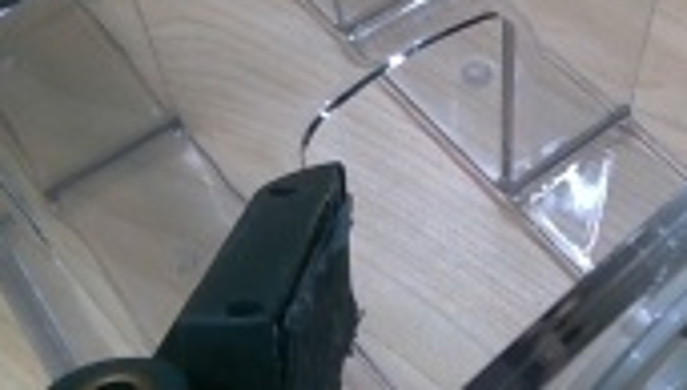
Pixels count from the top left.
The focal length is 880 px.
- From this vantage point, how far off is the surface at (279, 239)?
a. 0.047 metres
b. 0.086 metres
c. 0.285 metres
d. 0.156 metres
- b
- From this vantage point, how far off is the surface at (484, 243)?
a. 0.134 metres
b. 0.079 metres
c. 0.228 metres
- c
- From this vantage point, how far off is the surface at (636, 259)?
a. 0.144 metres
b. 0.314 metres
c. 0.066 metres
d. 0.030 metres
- c
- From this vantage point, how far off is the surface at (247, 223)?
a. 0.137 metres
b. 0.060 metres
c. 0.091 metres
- c
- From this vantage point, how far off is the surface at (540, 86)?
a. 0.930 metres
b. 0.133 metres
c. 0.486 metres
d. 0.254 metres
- d
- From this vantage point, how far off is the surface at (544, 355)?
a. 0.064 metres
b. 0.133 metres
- a
